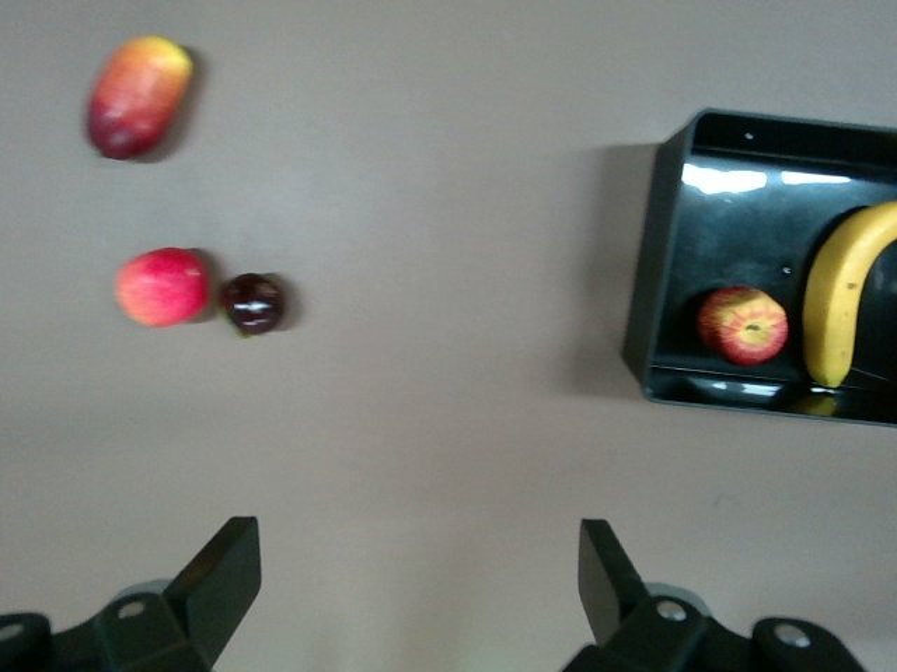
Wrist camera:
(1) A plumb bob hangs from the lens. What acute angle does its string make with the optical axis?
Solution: about 12°
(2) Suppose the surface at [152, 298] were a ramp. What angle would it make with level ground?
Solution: about 14°
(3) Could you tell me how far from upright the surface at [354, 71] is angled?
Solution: about 90°
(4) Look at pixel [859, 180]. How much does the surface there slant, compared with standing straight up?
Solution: about 90°
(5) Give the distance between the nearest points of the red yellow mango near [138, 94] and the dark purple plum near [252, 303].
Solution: about 139 mm
